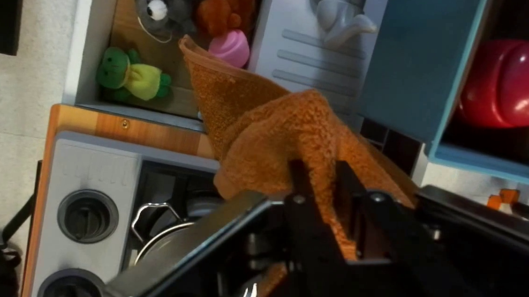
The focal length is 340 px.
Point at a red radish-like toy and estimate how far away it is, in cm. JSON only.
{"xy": [516, 90], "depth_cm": 17.5}
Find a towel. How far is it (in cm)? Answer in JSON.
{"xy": [274, 126], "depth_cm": 16.1}
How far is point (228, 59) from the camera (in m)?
0.335
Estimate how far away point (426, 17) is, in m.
0.195
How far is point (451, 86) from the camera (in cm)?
16.0
